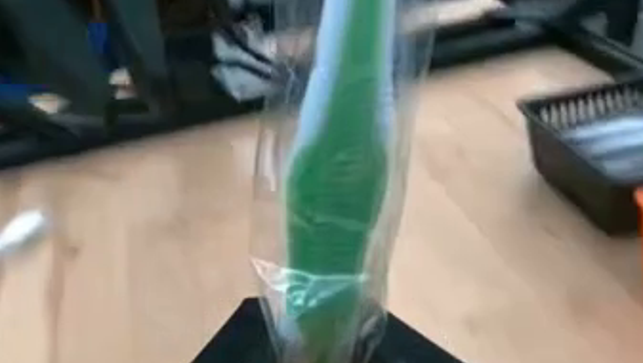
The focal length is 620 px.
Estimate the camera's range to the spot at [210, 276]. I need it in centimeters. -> 40.3 cm
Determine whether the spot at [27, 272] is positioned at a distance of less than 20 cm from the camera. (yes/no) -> no
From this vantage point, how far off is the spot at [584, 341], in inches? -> 13.3 in
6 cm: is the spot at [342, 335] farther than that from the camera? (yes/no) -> yes
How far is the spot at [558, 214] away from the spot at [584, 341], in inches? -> 4.4 in
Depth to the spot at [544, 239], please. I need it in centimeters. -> 41.1 cm
